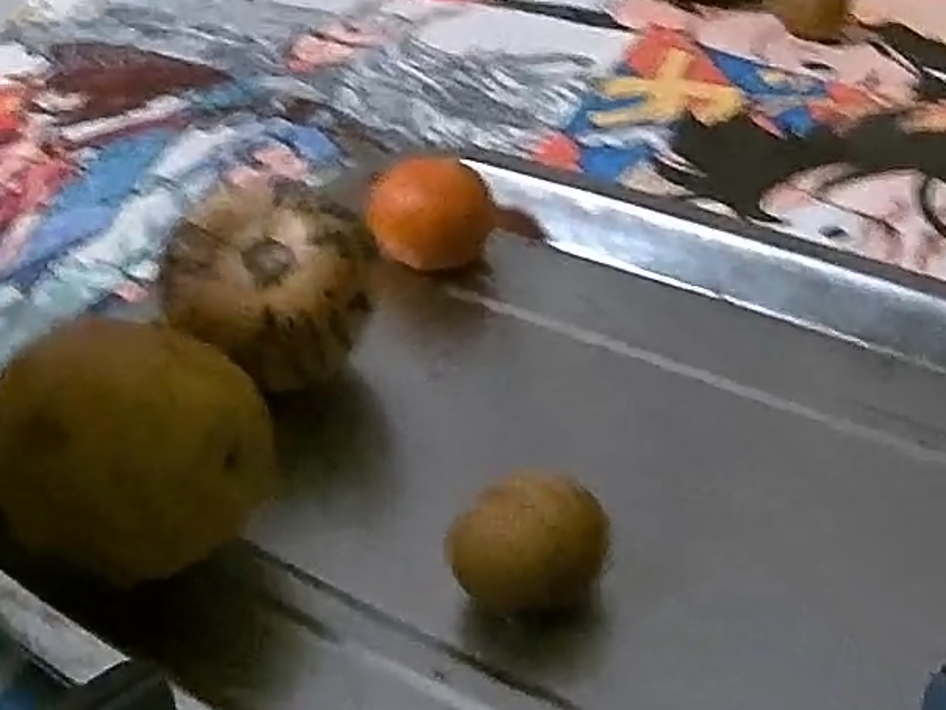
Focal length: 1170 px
Q: Would a person facing the camera need to reach to their right to get the big yellow-brown fruit at column 122, row 446?
A: Yes.
Q: If I put my fingers on the left side of the oval fruit at column 530, row 545, from the camera's view, are they between the oval fruit at column 530, row 545 and the big yellow-brown fruit at column 122, row 446?
A: Yes.
